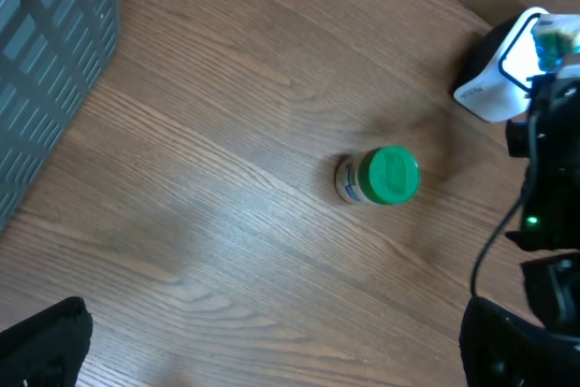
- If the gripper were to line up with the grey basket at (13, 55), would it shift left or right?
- left
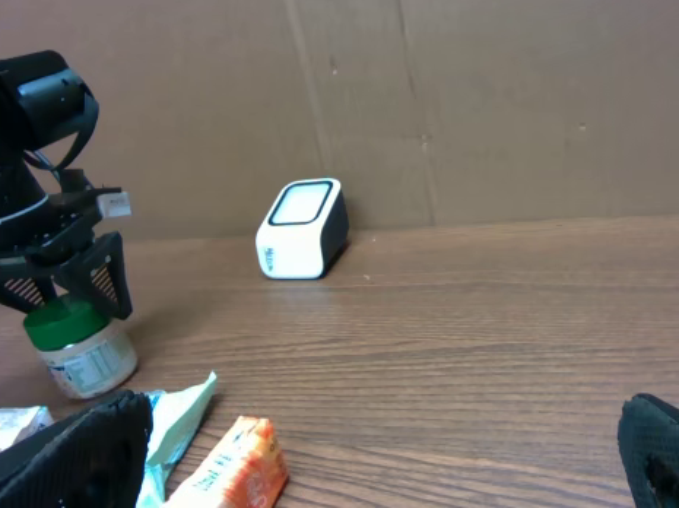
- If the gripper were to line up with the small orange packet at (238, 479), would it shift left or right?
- left
